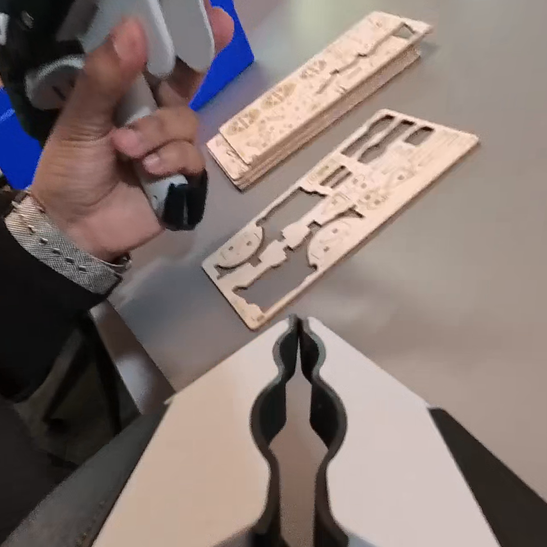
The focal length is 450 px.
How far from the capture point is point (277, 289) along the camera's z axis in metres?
0.268

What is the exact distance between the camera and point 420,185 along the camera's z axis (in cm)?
26.3

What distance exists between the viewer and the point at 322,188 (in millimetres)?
312

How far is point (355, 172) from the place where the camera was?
30.5cm

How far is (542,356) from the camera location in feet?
0.530

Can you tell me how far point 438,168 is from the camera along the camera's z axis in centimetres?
26.5

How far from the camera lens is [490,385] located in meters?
0.164
